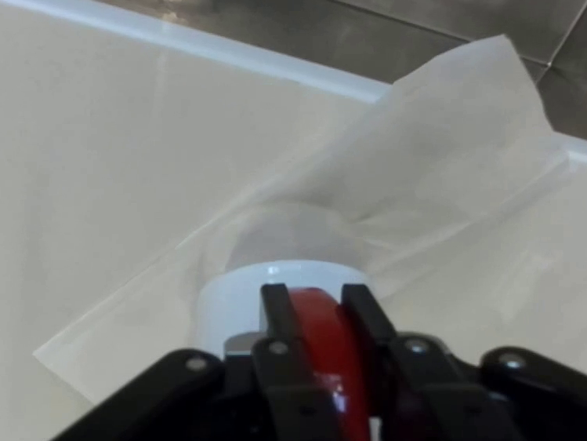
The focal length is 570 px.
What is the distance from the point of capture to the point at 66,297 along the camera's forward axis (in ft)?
0.800

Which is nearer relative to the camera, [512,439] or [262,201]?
[512,439]

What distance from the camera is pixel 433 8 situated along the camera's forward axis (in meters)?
0.370

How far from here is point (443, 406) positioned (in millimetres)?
101

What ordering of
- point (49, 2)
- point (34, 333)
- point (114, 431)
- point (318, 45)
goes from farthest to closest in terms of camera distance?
point (318, 45), point (34, 333), point (49, 2), point (114, 431)

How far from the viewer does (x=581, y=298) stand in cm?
28.5

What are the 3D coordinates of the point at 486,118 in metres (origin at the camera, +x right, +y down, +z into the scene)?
(0.067, -0.036, 0.217)

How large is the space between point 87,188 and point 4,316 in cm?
8.2

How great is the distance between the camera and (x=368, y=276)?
9.04 inches

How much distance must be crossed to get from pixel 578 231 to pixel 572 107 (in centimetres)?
14.7

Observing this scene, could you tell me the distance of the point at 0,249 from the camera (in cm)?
22.4

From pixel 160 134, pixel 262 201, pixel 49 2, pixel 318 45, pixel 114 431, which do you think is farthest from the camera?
pixel 318 45

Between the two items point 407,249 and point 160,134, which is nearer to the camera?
point 160,134

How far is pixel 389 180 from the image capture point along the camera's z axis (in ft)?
0.727

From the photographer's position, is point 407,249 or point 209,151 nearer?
point 209,151

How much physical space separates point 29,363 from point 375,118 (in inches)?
7.74

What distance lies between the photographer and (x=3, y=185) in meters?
0.208

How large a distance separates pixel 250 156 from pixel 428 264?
0.089 metres

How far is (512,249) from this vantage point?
0.855ft

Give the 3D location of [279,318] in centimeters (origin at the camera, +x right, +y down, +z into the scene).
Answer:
(-0.4, 2.5, 14.5)

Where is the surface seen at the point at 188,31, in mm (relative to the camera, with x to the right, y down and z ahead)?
(-36, -65, 198)

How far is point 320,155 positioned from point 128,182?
7.3cm

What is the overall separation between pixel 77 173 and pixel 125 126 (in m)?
0.027
